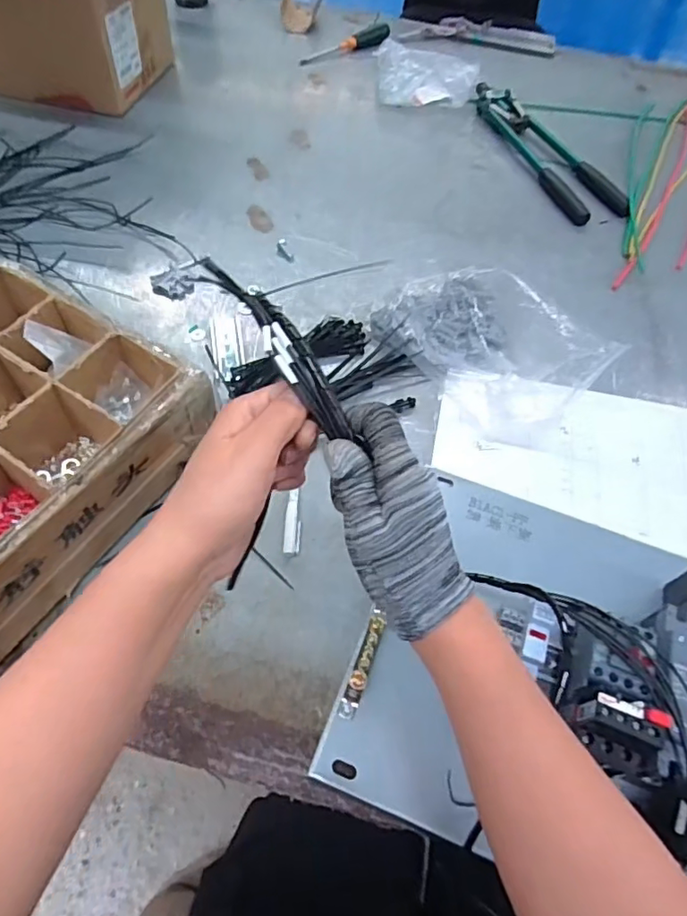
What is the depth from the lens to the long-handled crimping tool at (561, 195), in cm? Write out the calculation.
Edges: (475, 86), (624, 218)
Physical size parallel to the image plane ≈ 33.6 cm
Size in the image = √((624 − 475)² + (218 − 86)²) = 199 px
Focal length ≈ 560 px
Depth = focal length × physical size / size in the image = 560 × 33.6 / 199 = 94.6 cm
